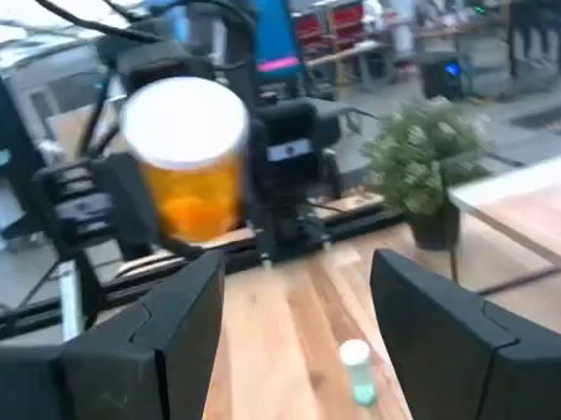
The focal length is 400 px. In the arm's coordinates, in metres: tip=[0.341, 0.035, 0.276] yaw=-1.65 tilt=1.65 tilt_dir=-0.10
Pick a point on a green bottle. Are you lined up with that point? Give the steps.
Green bottle: pixel (357, 373)
Where the gripper would land if lowered vertically: below the picture
Error right in the picture ≈ 0.014 m
Error up in the picture ≈ 0.216 m
Picture right, in the arm's axes = (cos(yaw), sin(yaw)) = (cos(-1.65), sin(-1.65)) = (-0.079, -0.997)
Picture up, in the arm's axes = (-sin(yaw), cos(yaw)) = (0.997, -0.079)
Move = error right * picture right + error up * picture up = 0.014 * (-0.079, -0.997) + 0.216 * (0.997, -0.079) = (0.214, -0.031) m
New position = tip + move = (0.341, 0.035) + (0.214, -0.031) = (0.555, 0.004) m
Distance to move = sqrt(0.214^2 + (-0.031)^2) = 0.216 m
Lined up (within 0.02 m)? 0.216 >= 0.02, so no
